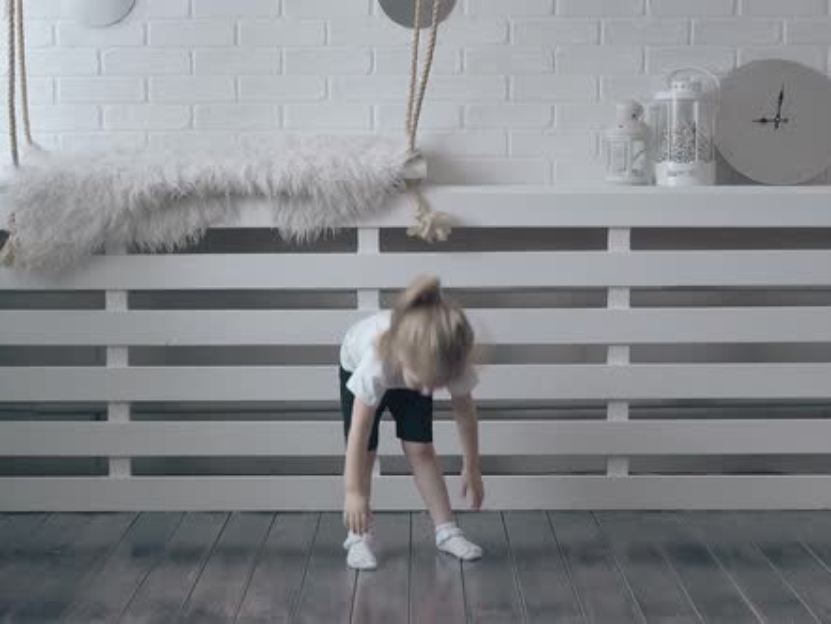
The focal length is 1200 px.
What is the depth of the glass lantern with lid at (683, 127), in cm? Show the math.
Edge pixels: (683, 68), (681, 186)
Real size ~ 25.6 cm
Size in pixels = sqrt((683 - 681)**2 + (186 - 68)**2) = 118 px
Distance = focal length * real size / size in pixels = 1200 * 25.6 / 118 = 260.3 cm
